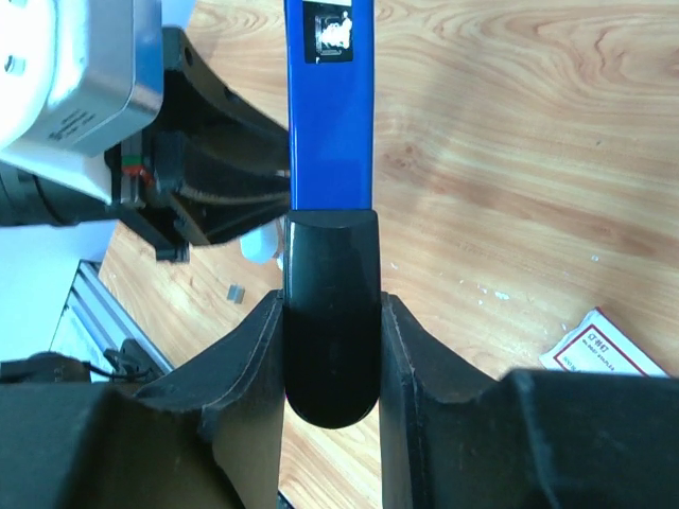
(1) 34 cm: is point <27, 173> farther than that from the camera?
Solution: No
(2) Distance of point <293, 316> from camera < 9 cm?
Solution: No
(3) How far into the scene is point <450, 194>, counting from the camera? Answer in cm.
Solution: 30.5 cm
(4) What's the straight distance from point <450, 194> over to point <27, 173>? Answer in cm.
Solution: 23.7 cm
